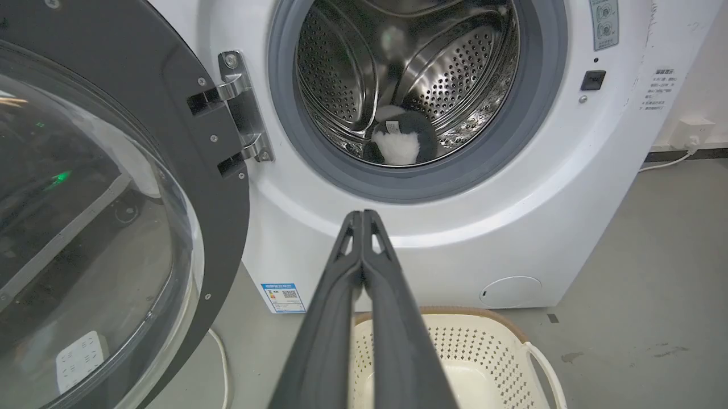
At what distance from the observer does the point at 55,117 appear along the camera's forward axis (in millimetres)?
194

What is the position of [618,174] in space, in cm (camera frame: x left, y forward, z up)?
(-34.8, 35.6, 3.0)

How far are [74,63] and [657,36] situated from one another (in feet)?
1.703

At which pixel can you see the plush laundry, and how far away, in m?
[398, 144], 0.566 m

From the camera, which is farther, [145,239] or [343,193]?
[343,193]

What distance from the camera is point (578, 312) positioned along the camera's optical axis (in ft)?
1.873

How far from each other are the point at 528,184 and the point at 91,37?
497mm

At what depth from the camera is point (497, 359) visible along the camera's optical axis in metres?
0.462

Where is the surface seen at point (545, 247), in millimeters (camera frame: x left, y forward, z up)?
(-306, 446, -83)

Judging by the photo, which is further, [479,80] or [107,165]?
[479,80]

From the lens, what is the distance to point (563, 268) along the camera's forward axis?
0.479 meters

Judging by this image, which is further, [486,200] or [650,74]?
[486,200]

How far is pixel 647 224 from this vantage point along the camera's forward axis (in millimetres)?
722

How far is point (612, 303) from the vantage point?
0.575m

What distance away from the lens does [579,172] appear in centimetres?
35.8

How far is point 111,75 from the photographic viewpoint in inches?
8.31

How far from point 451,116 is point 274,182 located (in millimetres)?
509

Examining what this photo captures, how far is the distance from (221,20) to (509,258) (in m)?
0.528
